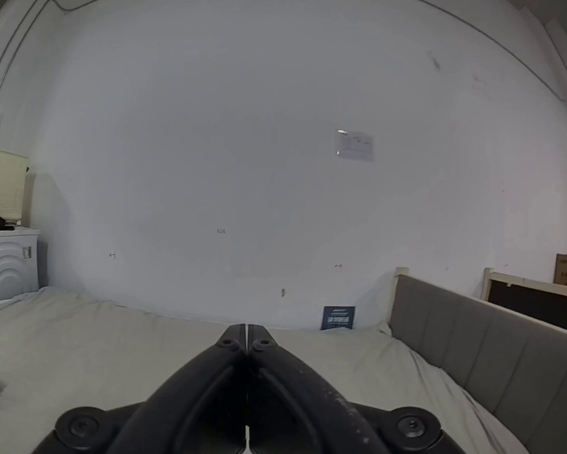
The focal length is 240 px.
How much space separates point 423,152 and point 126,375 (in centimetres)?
175.0

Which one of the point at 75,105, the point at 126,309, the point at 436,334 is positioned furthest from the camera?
the point at 75,105

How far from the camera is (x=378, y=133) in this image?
4.008 feet

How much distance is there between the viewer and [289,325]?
117.4 centimetres

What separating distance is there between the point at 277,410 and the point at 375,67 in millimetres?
1688

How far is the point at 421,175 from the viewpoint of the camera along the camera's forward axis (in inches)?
48.82

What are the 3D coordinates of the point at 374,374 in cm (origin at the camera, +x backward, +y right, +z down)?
(-69.3, 33.3, 50.9)

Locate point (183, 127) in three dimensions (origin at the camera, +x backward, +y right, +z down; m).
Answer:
(-1.144, -0.538, -0.551)

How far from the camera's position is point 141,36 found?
1.11 m

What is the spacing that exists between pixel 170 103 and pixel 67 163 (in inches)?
33.19

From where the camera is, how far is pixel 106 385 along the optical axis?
1.422 ft

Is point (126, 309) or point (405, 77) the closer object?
point (126, 309)

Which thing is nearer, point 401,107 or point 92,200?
point 92,200

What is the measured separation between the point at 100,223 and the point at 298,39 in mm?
1664

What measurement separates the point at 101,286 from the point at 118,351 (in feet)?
2.30

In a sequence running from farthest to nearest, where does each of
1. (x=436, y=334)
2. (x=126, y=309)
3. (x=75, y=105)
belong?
(x=75, y=105)
(x=126, y=309)
(x=436, y=334)

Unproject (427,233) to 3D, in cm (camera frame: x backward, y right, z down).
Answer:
(-124.0, 84.5, 4.2)

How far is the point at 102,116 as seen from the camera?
43.35 inches

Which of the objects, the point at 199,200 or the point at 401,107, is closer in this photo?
the point at 199,200

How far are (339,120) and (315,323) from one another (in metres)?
1.10

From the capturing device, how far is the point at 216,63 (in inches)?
45.40

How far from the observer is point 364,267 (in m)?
1.21

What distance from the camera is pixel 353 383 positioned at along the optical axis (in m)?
0.65
